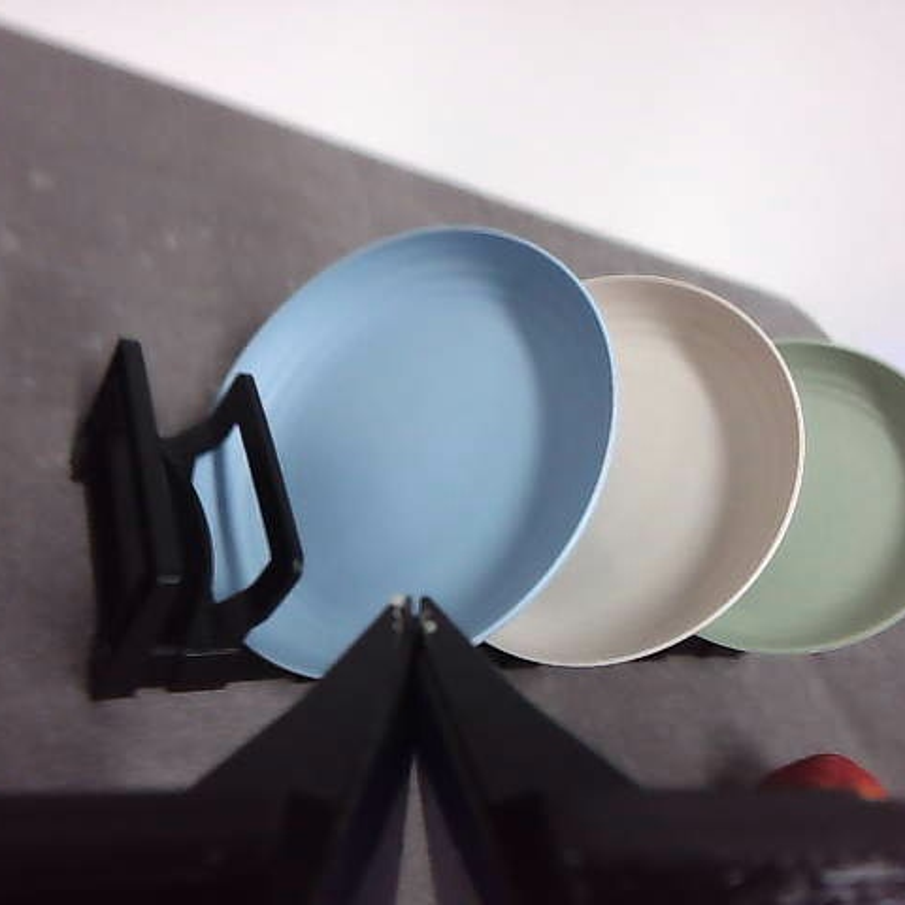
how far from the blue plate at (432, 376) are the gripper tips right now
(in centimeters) Approximately 26.1 cm.
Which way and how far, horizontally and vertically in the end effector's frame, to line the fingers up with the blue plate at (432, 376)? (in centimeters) In the gripper's frame, pointing the fingers straight at the blue plate at (432, 376) calls for a shift of 0.9 cm to the right and 3.1 cm down.
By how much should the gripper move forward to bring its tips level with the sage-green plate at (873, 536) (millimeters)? The sage-green plate at (873, 536) is 332 mm ahead.
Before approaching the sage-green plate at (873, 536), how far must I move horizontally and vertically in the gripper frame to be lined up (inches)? It's 10.4 in to the right and 5.7 in down in the gripper's frame.
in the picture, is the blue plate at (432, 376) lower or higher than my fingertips The blue plate at (432, 376) is higher in the picture.
